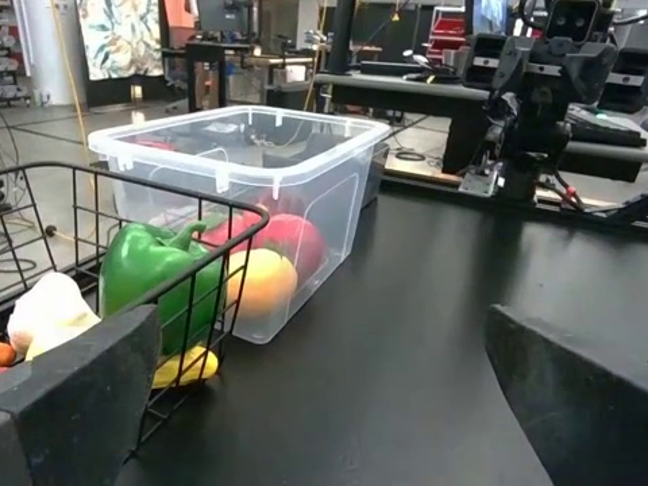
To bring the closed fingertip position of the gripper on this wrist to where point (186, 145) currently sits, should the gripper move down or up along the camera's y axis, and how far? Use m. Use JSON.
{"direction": "up", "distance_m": 0.117}

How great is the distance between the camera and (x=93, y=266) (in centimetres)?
40.7

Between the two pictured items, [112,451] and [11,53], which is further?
[11,53]

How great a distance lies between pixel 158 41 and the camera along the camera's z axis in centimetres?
549.9

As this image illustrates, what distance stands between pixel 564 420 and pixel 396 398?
0.24 meters

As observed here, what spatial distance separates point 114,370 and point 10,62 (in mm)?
5990

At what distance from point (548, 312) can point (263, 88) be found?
496.1 centimetres

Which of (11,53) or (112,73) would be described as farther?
(112,73)

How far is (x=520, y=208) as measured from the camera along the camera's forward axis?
702 millimetres

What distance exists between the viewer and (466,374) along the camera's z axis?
0.34m

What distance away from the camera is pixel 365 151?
42.0cm

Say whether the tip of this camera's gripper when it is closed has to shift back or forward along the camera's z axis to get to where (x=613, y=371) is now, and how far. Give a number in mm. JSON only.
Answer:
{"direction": "back", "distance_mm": 36}

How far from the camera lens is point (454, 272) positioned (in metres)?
0.50

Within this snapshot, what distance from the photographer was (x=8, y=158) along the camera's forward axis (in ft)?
10.32

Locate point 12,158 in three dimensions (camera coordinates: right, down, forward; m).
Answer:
(-2.398, -0.652, 3.156)

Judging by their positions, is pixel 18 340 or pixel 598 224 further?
pixel 598 224

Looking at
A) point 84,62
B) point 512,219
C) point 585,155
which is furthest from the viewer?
point 84,62

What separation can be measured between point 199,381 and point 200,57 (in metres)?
4.39

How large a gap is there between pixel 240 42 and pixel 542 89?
426.4 centimetres

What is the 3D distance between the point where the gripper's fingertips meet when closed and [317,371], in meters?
0.23

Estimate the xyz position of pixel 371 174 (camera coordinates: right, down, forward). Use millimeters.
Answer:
(69, -100, 652)

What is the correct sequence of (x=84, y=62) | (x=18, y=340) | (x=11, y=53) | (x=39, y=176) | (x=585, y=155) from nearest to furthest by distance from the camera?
1. (x=18, y=340)
2. (x=585, y=155)
3. (x=39, y=176)
4. (x=11, y=53)
5. (x=84, y=62)

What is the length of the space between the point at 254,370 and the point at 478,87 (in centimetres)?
44.2

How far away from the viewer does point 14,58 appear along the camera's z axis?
15.022ft

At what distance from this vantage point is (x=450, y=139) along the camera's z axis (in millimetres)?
1069

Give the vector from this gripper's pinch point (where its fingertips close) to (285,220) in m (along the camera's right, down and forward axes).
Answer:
(-0.028, -0.035, 0.194)

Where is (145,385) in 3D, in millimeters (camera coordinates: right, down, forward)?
(-39, 31, 91)
